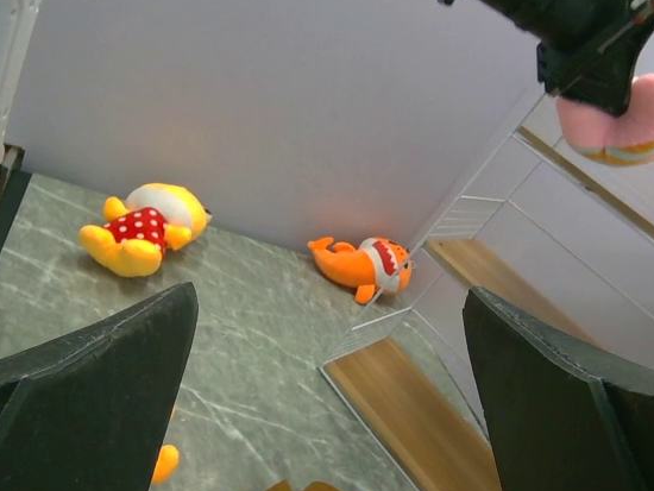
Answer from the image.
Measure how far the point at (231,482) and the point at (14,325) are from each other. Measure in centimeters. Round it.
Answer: 27 cm
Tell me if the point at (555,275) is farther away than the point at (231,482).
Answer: yes
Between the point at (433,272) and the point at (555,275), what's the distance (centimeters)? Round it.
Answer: 26 cm
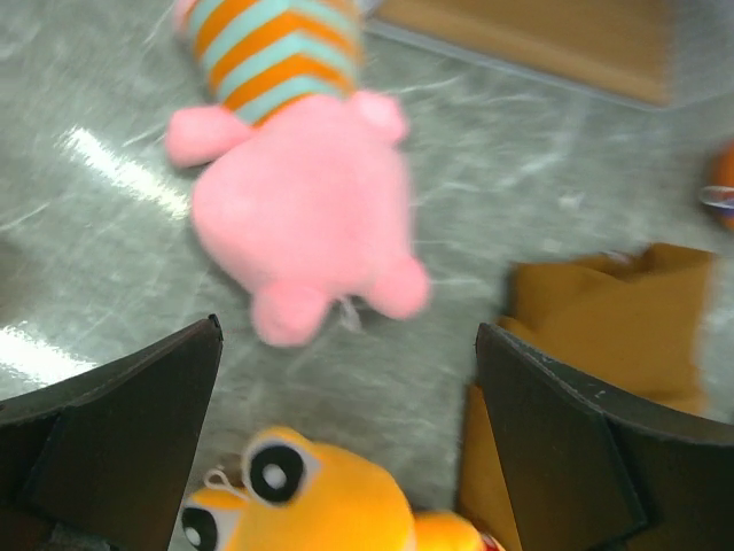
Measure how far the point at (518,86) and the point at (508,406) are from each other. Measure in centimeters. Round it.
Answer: 31 cm
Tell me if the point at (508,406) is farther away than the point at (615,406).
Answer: yes
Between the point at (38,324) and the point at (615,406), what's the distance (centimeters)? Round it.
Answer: 26 cm
